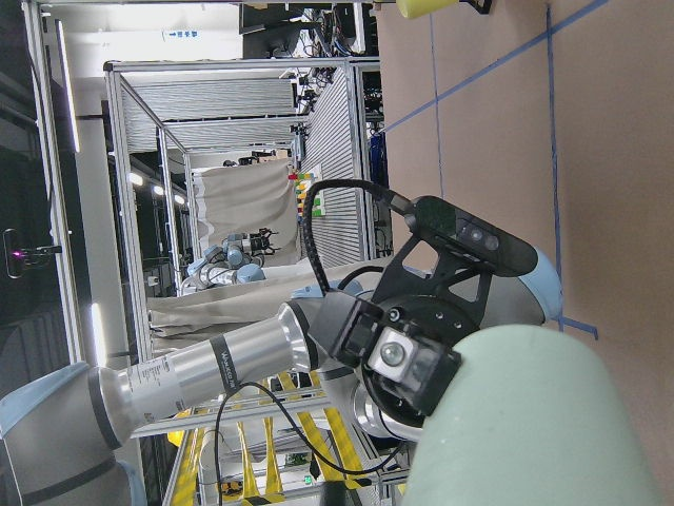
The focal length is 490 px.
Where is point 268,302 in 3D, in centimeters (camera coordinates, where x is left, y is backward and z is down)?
(26.5, -183.2, 19.0)

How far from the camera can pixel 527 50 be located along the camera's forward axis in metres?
0.72

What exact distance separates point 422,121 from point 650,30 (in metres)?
0.67

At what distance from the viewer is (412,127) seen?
4.006 feet

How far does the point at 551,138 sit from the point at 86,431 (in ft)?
2.27

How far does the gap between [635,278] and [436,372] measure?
0.47 meters

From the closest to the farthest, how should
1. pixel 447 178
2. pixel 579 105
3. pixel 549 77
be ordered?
pixel 579 105 < pixel 549 77 < pixel 447 178

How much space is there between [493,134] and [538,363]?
0.72 metres

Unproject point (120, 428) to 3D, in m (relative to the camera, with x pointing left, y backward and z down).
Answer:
(0.244, -0.545, 0.198)

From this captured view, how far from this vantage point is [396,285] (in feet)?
1.06

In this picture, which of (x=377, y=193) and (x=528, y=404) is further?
(x=377, y=193)

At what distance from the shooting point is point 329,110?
2.46 m

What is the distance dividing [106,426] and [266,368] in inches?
7.20

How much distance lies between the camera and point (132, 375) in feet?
1.86

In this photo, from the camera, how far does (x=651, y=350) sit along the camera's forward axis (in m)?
0.55

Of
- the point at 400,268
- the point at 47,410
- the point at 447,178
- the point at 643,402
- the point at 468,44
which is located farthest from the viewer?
the point at 447,178

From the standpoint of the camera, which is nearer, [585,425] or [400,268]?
[585,425]

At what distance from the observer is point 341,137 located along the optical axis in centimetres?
226.8

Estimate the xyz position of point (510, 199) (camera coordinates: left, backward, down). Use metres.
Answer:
(-0.286, -0.812, -0.086)

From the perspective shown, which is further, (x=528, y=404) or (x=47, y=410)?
(x=47, y=410)

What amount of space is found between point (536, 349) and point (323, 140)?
258.5cm

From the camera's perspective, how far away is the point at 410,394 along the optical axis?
20.9 centimetres

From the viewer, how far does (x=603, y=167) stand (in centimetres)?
59.1
